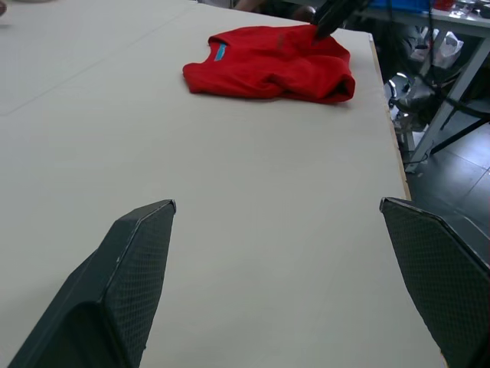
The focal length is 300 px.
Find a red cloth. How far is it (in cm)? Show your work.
Location: (254, 61)
Edge pixels: (209, 56), (347, 66)
Apparent size = √((347 - 209)² + (66 - 56)²) = 138 px
Real size ≈ 19.9 cm
Depth = focal length × real size / apparent size = 300 × 19.9 / 138 = 43.3 cm
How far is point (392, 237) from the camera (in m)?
0.096
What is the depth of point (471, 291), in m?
0.061
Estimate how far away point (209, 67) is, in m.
0.407
